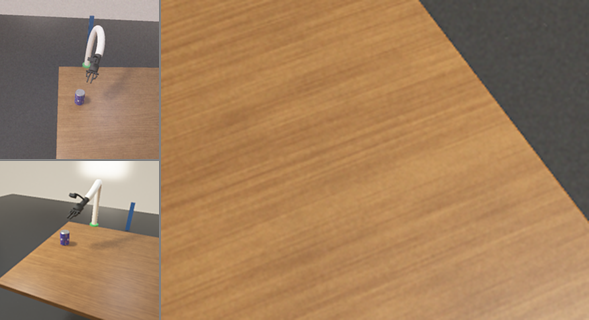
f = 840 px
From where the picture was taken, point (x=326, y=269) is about 17.0 inches away.
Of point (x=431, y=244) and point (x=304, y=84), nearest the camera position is point (x=431, y=244).
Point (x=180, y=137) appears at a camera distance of 19.0 inches.
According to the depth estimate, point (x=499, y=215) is 17.8 inches from the camera.
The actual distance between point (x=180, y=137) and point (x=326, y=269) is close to 4.9 inches.
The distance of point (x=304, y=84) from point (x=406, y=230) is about 4.7 inches.
